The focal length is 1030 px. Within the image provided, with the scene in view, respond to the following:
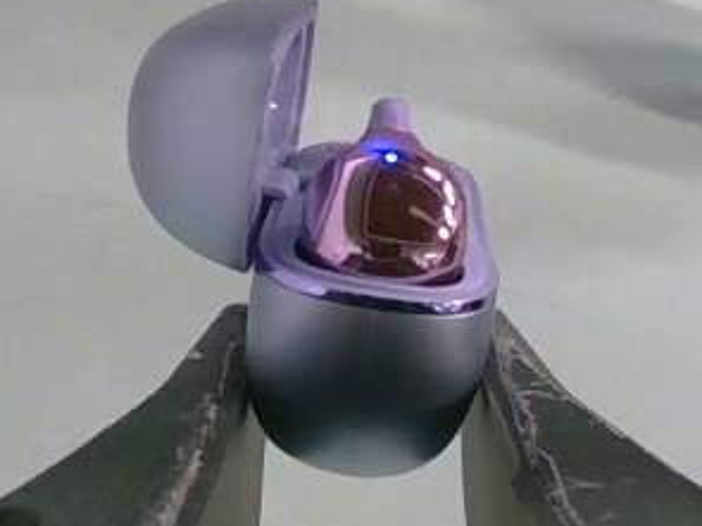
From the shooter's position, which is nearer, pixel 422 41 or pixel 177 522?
pixel 177 522

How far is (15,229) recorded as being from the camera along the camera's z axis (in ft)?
1.401

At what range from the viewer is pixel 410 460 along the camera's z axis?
91mm

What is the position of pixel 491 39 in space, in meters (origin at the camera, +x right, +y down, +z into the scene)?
(0.078, -0.124, 0.557)

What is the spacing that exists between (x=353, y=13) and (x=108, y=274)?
20.9 centimetres

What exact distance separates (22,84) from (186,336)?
0.488 feet

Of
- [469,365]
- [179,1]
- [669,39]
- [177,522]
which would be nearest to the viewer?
[177,522]

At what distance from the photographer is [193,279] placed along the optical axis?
16.99 inches

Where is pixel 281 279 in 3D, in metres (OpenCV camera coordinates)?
(-0.007, 0.002, 0.106)

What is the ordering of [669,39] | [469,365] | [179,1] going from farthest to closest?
[669,39] > [179,1] > [469,365]

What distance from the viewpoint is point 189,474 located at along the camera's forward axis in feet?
0.286

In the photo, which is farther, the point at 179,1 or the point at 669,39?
the point at 669,39

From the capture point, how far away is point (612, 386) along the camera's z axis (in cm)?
44.8

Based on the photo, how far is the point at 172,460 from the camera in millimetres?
86

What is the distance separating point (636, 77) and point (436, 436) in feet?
1.665

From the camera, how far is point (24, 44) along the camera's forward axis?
48.4 cm

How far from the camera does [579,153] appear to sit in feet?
1.715

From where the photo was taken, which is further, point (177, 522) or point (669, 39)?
point (669, 39)

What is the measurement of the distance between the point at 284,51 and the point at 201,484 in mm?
47

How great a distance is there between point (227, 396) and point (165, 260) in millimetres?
335

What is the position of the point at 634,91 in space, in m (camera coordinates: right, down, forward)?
(0.157, -0.095, 0.557)

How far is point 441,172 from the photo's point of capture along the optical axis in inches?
4.37
